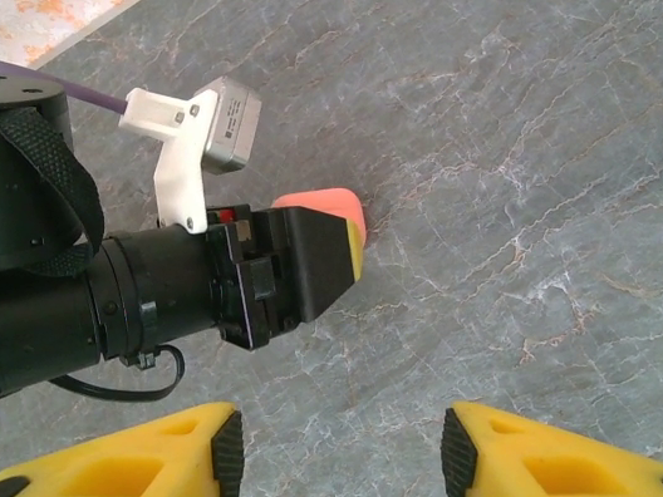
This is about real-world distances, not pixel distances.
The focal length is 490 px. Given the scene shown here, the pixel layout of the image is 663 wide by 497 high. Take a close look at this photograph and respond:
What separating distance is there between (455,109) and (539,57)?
0.057m

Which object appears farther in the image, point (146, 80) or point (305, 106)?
point (146, 80)

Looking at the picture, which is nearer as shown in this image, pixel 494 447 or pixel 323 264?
pixel 494 447

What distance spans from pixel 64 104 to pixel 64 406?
335 mm

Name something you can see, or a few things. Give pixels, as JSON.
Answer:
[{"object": "salmon-pink case", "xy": [325, 205]}]

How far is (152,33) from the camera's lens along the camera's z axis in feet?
1.509

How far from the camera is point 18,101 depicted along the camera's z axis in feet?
0.521

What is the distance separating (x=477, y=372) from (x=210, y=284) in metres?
0.154

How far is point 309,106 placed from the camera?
361 mm

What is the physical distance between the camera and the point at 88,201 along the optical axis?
17.7 cm

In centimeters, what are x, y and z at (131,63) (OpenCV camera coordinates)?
(-19.1, -17.7, 46.6)

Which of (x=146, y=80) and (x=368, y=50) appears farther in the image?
(x=146, y=80)

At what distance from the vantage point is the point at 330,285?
265mm

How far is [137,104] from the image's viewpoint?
24.9 centimetres

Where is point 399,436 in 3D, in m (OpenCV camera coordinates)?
(0.040, 0.110, 0.287)

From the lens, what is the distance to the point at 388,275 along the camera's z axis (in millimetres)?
308

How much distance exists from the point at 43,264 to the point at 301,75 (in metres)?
0.244

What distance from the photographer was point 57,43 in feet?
1.831
